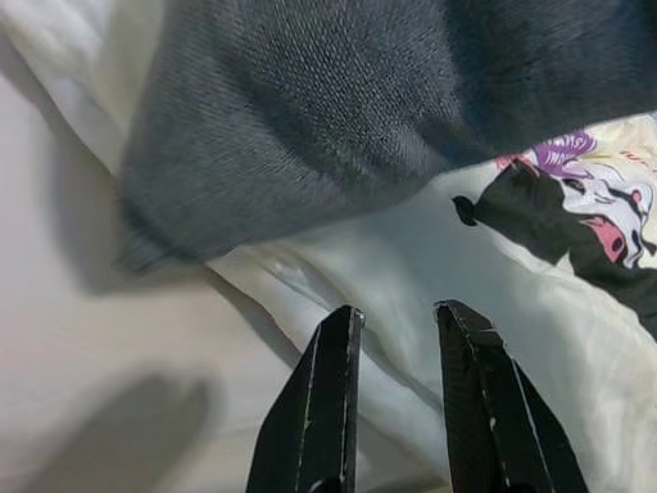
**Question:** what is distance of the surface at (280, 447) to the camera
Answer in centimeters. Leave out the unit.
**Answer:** 7.3

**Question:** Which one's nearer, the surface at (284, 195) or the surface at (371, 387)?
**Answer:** surface at (284, 195)

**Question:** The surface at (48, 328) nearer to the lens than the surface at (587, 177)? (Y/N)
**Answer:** Y

